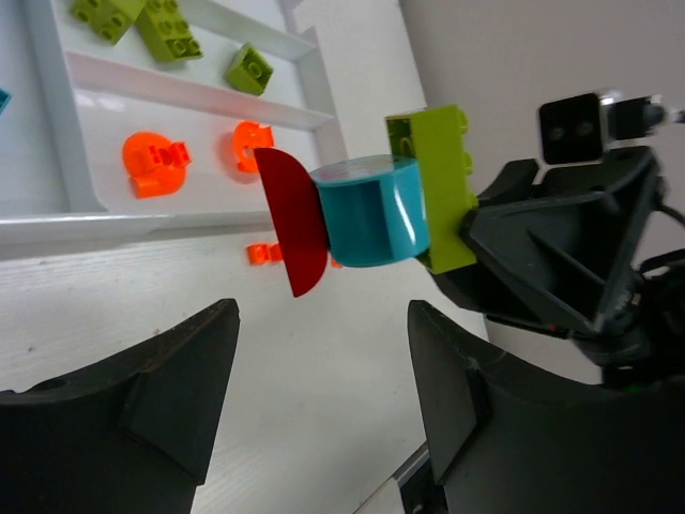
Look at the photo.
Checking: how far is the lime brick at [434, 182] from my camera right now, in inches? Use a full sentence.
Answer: The estimated depth of the lime brick at [434, 182] from the camera is 6.4 inches.
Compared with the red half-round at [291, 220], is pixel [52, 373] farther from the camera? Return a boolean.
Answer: True
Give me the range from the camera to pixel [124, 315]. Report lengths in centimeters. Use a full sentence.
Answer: Pixel [124, 315] has a depth from the camera of 26.8 centimeters.
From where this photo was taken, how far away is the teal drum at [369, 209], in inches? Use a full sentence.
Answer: The teal drum at [369, 209] has a depth from the camera of 5.8 inches.
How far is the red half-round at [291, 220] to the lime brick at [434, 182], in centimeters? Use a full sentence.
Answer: The red half-round at [291, 220] and the lime brick at [434, 182] sit about 5.8 centimeters from each other.
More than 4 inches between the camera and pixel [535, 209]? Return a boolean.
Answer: True
